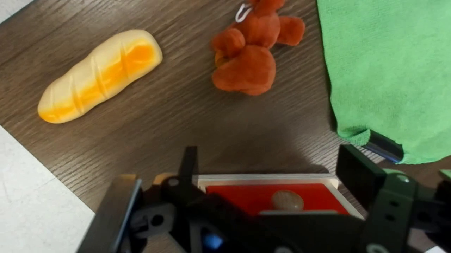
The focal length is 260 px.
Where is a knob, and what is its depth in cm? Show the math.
Position in the image: (287, 200)
Edges: (271, 200), (303, 200)
Size in the image = 303 − 271 = 32 px
Real size ≈ 2.4 cm
Depth = focal length × real size ÷ size in the image = 260 × 2.4 ÷ 32 = 19.5 cm
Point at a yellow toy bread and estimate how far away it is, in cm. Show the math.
Position in the image: (100, 77)
Edges: (39, 116), (154, 38)
Size in the image = √((154 − 39)² + (116 − 38)²) = 139 px
Real size ≈ 10.2 cm
Depth = focal length × real size ÷ size in the image = 260 × 10.2 ÷ 139 = 19.1 cm
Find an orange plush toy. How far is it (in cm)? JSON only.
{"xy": [246, 70], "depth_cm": 17.7}
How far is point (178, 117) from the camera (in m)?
0.23
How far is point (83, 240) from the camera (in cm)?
8.1
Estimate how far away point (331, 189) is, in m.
0.24
